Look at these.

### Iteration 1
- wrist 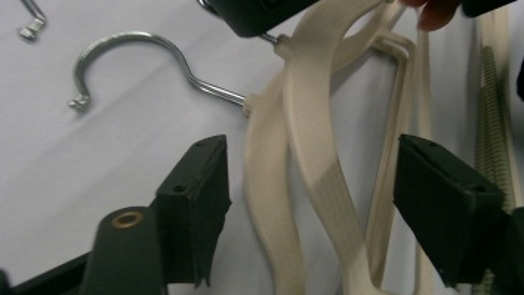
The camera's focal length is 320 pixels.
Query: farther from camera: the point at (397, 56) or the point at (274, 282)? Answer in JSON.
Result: {"result": "point at (397, 56)"}
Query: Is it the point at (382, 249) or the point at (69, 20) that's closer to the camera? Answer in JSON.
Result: {"result": "point at (382, 249)"}
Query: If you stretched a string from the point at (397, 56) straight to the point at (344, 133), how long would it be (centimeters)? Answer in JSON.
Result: {"result_cm": 6.6}

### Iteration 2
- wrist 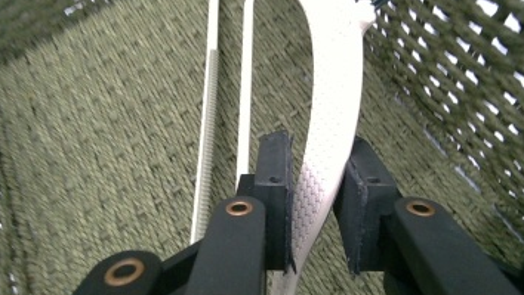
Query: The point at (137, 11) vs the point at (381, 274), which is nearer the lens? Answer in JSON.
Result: {"result": "point at (381, 274)"}

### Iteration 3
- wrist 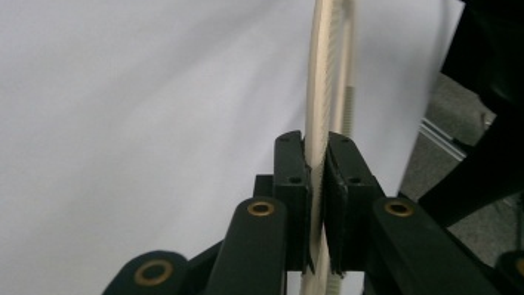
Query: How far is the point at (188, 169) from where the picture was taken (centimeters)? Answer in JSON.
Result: {"result_cm": 17.1}
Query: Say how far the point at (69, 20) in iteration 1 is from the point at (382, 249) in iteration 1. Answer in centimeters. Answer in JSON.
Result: {"result_cm": 18.2}
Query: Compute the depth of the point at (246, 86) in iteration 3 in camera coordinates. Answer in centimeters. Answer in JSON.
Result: {"result_cm": 21.0}
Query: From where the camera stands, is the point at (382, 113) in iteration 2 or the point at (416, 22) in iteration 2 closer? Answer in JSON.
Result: {"result": "point at (416, 22) in iteration 2"}
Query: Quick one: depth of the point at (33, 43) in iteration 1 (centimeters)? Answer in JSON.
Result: {"result_cm": 15.2}
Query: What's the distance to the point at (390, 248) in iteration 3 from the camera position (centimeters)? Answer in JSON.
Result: {"result_cm": 6.1}
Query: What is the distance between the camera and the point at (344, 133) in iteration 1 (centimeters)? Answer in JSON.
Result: {"result_cm": 15.9}
